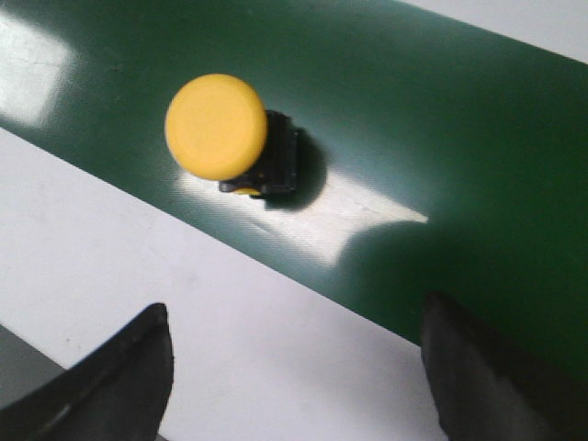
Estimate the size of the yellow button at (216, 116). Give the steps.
True size: about 3.6 cm
Edges: (216, 74), (216, 179)
Size in the image = 179 - 74 = 105 px
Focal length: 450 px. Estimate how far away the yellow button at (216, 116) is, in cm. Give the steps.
Distance = focal length * true size / size in the image = 450 * 3.6 / 105 = 15.4 cm
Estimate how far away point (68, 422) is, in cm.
6.6
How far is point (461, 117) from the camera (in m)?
0.22
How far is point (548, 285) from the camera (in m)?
0.20
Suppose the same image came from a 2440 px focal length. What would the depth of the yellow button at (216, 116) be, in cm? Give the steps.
Distance = focal length * true size / size in the image = 2440 * 3.6 / 105 = 83.7 cm
